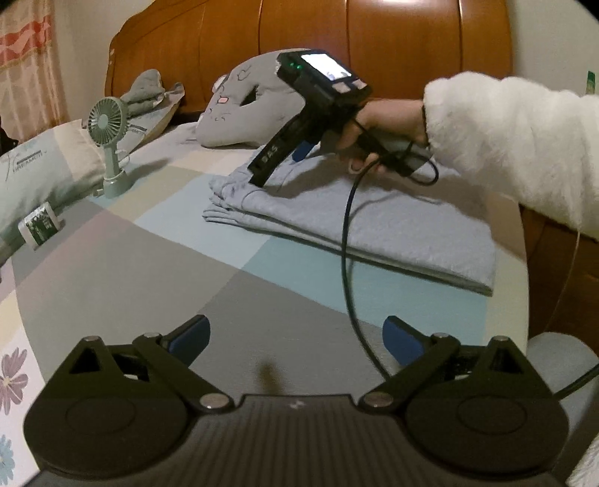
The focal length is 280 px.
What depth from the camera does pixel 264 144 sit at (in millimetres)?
507

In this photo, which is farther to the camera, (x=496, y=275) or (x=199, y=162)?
(x=199, y=162)

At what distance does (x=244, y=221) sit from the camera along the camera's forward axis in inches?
12.56

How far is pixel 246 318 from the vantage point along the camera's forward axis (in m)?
0.23

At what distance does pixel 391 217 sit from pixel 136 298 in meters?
0.28

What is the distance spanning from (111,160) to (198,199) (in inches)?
10.13

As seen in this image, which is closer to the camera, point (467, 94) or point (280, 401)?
point (280, 401)

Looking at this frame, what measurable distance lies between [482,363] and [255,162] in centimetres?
28.2

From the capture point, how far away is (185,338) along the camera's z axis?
10.5 cm

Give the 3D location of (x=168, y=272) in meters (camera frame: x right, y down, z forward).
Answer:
(-0.142, 0.023, 0.286)

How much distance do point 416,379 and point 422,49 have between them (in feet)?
2.03

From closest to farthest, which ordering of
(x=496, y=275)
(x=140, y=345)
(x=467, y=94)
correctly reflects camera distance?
(x=140, y=345) < (x=467, y=94) < (x=496, y=275)

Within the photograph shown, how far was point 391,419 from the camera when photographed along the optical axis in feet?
0.17

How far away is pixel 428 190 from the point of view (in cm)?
30.8

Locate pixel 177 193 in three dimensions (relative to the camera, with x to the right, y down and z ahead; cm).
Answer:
(-20.2, -9.8, 43.4)

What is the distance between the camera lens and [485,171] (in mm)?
210

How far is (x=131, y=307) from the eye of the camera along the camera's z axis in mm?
250

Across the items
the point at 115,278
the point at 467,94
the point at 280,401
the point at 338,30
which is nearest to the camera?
the point at 280,401

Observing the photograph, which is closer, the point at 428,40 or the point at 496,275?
the point at 496,275

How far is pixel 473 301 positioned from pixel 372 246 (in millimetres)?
109

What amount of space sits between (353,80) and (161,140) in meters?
0.71

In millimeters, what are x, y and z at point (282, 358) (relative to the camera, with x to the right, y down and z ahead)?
(-10, 80, 199)

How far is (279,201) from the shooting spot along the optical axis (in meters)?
0.30
